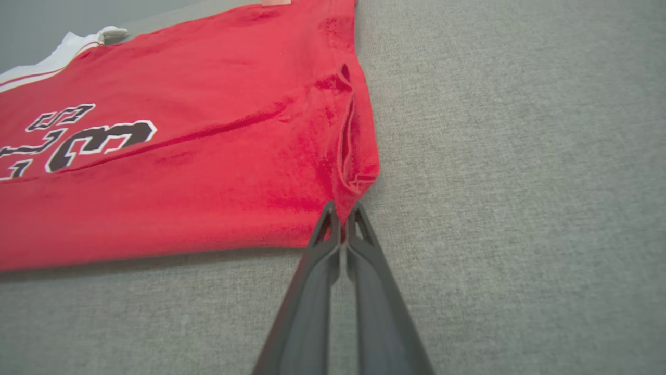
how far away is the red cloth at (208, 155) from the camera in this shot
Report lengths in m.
0.145 metres from the camera.
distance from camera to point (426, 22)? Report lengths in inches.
About 7.4 inches from the camera.
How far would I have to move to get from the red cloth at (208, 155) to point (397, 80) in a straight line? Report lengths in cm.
12.1 centimetres
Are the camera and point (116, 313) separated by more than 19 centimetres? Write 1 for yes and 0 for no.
0
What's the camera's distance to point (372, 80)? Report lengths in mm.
161 millimetres, roughly.
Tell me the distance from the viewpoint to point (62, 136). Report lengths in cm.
17.5 centimetres from the camera.
